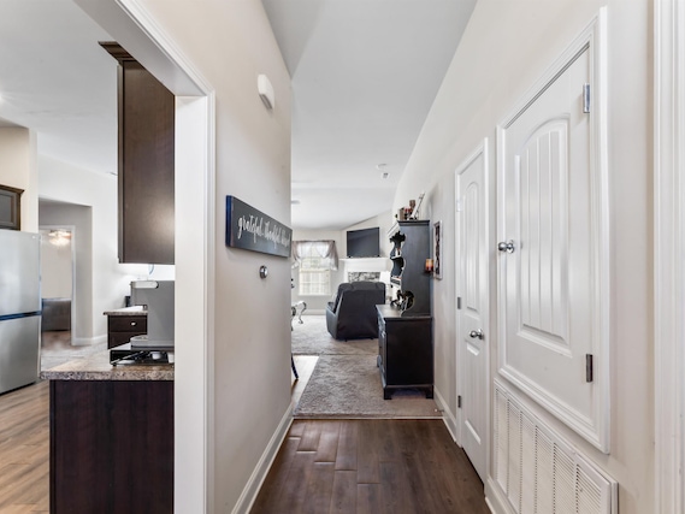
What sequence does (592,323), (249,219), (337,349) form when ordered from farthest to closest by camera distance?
(337,349) > (249,219) > (592,323)

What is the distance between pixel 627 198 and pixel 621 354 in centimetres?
43

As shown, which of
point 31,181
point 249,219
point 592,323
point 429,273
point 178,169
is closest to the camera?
point 592,323

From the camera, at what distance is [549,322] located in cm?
114

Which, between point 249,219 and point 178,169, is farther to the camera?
point 249,219

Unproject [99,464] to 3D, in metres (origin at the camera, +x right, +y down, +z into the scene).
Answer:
(-1.05, 0.90, 1.44)

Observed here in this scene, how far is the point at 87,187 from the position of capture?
17.5 ft

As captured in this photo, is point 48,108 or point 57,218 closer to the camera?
point 48,108

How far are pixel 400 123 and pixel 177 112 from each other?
2.80 metres

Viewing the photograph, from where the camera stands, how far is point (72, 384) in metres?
1.45

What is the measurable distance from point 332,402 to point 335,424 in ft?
1.25

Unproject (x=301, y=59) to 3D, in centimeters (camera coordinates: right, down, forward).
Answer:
(-32, -159, 258)

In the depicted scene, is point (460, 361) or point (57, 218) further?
point (57, 218)

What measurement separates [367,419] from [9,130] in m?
5.02

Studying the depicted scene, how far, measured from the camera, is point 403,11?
2028 mm

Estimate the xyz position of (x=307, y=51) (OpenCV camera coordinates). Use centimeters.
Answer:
(-26, -159, 248)

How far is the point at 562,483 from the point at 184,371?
1.45 meters

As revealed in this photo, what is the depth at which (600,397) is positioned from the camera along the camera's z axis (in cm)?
89

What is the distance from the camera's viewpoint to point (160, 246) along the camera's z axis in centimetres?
147

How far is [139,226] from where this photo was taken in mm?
1492

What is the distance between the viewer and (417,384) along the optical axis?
3107 millimetres

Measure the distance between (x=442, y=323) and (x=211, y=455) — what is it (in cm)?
204

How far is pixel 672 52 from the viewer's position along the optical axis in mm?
683
